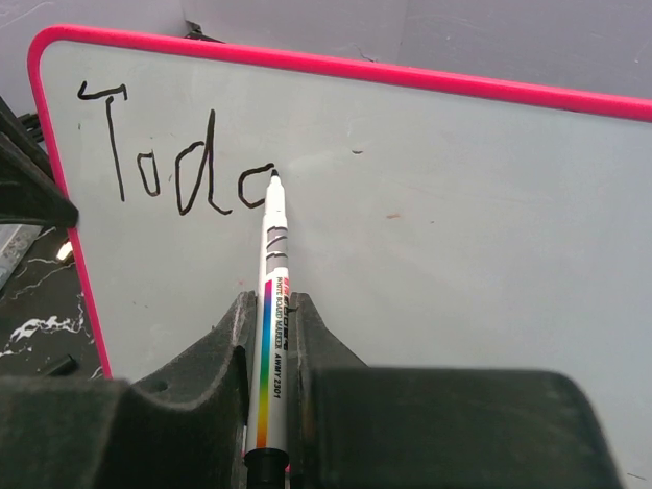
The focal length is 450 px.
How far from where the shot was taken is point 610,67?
1.566 feet

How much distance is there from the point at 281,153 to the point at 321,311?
88mm

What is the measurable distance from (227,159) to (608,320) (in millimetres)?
182

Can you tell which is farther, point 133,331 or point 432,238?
point 133,331

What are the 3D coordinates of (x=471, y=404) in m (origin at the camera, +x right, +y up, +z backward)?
(0.011, -0.012, -0.034)

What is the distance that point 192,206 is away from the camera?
225mm

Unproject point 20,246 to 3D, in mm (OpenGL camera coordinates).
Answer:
(-315, -2, -442)

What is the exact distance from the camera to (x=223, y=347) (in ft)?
0.30

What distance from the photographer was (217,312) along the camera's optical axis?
0.26 metres

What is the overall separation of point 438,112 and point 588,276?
0.307ft

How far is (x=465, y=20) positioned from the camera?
0.53 metres

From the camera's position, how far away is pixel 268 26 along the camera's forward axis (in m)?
0.69

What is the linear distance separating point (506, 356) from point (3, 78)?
2.188 ft

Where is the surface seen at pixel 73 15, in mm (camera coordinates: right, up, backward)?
(-351, 319, -605)

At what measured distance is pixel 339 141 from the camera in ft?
0.62

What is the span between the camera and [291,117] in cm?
18.9

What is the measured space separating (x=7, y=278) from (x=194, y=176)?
34.6cm

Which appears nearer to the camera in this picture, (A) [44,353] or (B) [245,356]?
(B) [245,356]

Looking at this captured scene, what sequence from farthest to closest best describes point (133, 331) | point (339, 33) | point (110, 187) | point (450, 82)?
point (339, 33) → point (133, 331) → point (110, 187) → point (450, 82)

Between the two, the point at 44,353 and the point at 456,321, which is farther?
the point at 44,353

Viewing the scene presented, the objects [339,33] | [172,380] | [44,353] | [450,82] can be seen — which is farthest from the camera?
[339,33]

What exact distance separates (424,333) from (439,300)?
23mm

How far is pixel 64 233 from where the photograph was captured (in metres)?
0.47
